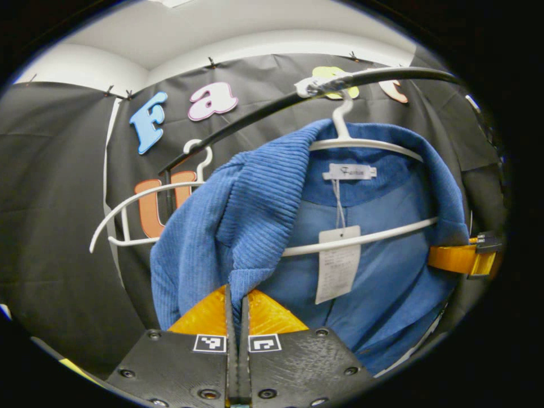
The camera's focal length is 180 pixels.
1. Depth of the surface at [92, 218] from the viewer in millimetres?
455
2. How much distance separates the camera from the surface at [148, 136] in millimetres?
580
3. Relative to the camera, is the surface at [221, 338] nearer than the surface at [364, 93]? Reply YES or NO.
YES
